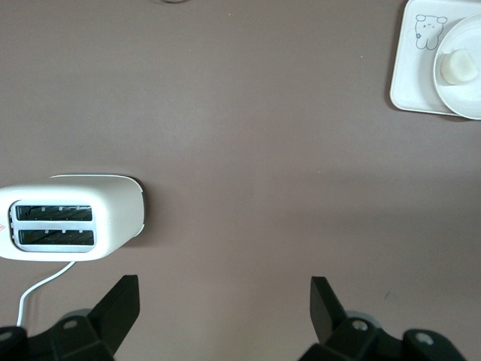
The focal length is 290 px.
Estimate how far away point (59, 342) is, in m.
0.097
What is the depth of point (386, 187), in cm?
60.7
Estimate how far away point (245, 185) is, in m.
0.614
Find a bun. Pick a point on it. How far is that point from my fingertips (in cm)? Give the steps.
Where the fingertips would meet: pixel (224, 293), depth ≈ 16.4 cm
Bun: pixel (457, 65), depth ≈ 55.6 cm
Ahead = object depth - fingertip depth = 55.6 - 16.4 = 39.2 cm
Right of the fingertips ≈ 42.3 cm
Down from the fingertips ≈ -28.9 cm
Total distance = sqrt(ahead^2 + right^2 + down^2) = sqrt(39.2^2 + 42.3^2 + (-28.9)^2) = 64.5 cm
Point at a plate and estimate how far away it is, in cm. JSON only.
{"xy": [461, 104], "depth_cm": 57.8}
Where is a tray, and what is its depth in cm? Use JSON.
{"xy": [410, 82], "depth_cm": 57.7}
